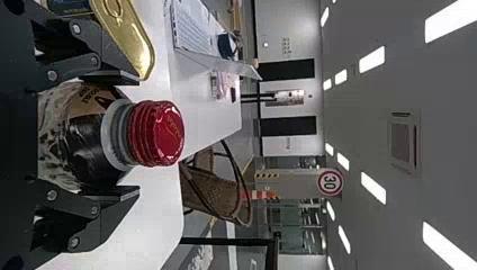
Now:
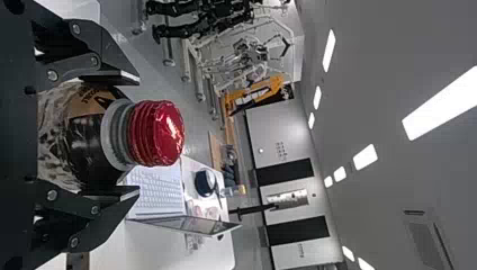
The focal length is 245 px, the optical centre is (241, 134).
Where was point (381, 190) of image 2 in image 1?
[377, 94]
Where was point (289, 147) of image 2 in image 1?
[295, 45]
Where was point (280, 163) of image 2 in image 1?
[283, 61]
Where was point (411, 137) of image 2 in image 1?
[427, 40]
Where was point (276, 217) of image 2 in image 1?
[270, 112]
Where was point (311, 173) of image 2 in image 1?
[311, 74]
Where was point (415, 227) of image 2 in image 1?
[396, 127]
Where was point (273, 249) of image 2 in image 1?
[264, 139]
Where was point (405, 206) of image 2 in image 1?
[395, 109]
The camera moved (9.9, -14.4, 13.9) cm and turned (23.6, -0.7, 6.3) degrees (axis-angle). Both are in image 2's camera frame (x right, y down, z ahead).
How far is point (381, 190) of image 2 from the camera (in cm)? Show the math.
Match in image 1: (377, 94)
Lens distortion: small
Without the rotation = (377, 94) rotated by (-23.6, 0.7, -6.3) degrees = (382, 181)
Disparity in y = 181 - 190 = -9 px, too small to triangulate
Depth by eye: about 404.7 cm
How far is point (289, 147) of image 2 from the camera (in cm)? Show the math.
Match in image 1: (295, 45)
Lens distortion: small
Without the rotation = (295, 45) rotated by (-23.6, 0.7, -6.3) degrees = (291, 144)
Disparity in y = 144 - 147 = -3 px, too small to triangulate
Depth by eye: about 926.0 cm
